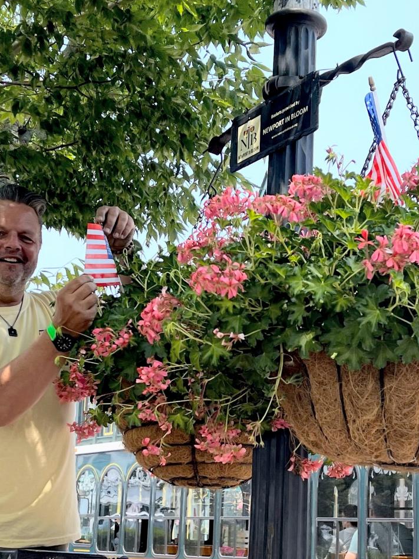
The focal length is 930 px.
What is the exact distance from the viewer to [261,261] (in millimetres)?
2100

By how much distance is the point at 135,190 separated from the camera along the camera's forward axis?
230 inches

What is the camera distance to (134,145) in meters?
5.64

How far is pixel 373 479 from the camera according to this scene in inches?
346

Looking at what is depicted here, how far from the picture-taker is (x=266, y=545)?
2.58 meters

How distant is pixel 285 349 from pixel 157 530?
9948mm

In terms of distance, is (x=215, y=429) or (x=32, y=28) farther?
(x=32, y=28)

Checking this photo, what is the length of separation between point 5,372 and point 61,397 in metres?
0.19

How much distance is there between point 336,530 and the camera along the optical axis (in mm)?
9005

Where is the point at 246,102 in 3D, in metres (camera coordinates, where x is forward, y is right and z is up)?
(6.03, 0.24, 1.13)

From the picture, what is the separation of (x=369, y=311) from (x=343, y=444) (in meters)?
0.38

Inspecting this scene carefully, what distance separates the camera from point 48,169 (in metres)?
5.62

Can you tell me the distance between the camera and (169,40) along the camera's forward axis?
5.70 metres

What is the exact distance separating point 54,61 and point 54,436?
267cm

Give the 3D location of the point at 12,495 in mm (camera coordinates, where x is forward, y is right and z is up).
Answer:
(2933, -622, -679)

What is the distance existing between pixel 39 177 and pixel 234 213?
12.1 feet

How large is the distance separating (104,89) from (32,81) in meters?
0.45

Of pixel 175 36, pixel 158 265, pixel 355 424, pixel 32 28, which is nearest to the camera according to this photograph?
pixel 355 424

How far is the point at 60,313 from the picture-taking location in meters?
2.55

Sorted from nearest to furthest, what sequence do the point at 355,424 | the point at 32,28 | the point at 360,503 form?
the point at 355,424 < the point at 32,28 < the point at 360,503

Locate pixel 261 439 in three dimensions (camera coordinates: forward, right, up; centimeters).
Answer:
(237, 13, -41)

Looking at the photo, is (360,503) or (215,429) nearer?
(215,429)

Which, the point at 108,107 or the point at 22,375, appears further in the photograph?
the point at 108,107
